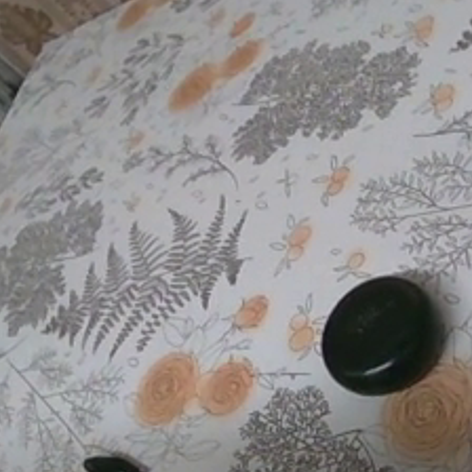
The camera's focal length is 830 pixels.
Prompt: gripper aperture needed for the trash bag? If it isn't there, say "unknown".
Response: unknown

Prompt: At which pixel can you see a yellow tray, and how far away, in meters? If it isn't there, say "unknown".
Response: unknown

